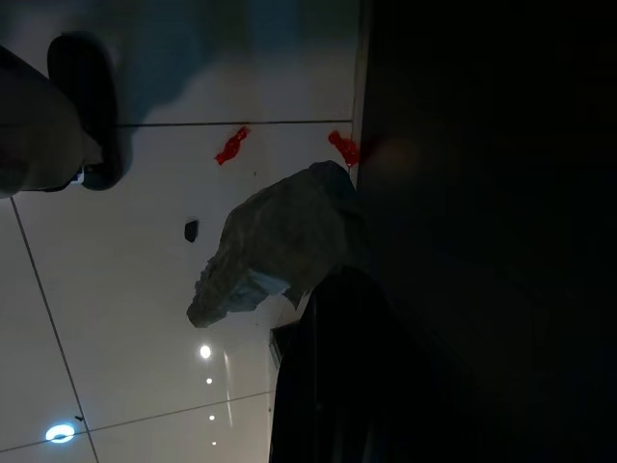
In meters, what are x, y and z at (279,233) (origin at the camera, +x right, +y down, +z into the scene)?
(-0.010, 0.002, 0.140)

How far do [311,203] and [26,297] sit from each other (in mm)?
649

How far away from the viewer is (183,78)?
54.4cm

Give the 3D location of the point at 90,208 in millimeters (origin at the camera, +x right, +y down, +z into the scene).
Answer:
(-321, -28, 573)

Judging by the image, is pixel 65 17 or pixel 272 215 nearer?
pixel 272 215

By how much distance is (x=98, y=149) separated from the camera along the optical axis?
1.775 feet

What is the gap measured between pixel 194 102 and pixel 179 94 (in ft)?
0.073

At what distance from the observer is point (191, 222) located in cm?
62.5

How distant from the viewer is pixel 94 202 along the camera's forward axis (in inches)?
22.49

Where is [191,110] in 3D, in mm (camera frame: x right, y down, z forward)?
(-168, -169, 561)

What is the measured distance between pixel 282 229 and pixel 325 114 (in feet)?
1.677

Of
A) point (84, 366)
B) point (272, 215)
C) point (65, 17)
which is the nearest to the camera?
point (272, 215)

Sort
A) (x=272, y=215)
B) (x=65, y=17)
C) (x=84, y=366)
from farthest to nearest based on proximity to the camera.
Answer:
(x=84, y=366), (x=65, y=17), (x=272, y=215)

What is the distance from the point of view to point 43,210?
558mm

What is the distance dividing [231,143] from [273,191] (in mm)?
460

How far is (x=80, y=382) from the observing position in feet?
2.285

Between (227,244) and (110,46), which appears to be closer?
(227,244)

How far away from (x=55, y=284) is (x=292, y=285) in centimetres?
61.6

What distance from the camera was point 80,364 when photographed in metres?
0.681

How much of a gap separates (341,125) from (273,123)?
11.3cm

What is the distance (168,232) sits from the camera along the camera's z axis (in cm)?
61.9

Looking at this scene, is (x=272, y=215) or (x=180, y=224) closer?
(x=272, y=215)

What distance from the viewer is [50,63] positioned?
1.593ft
